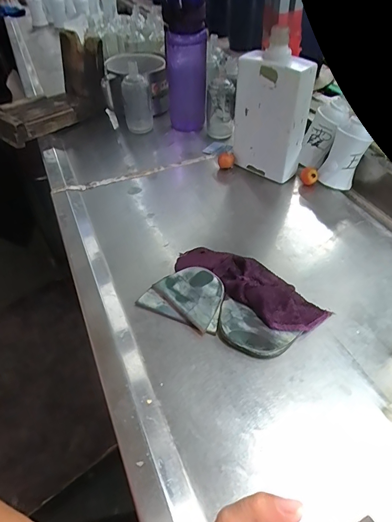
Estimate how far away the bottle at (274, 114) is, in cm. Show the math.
Edges: (284, 26), (256, 174)
Actual size ≈ 23.5 cm
Size in pixels = √((284 − 256)² + (174 − 26)²) = 151 px
Focal length ≈ 360 px
Depth = focal length × actual size / size in pixels = 360 × 23.5 / 151 = 56.0 cm
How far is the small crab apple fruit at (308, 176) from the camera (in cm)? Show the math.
Edges: (308, 167), (308, 186)
Actual size ≈ 3.1 cm
Size in pixels = 186 − 167 = 19 px
Depth = focal length × actual size / size in pixels = 360 × 3.1 / 19 = 58.7 cm
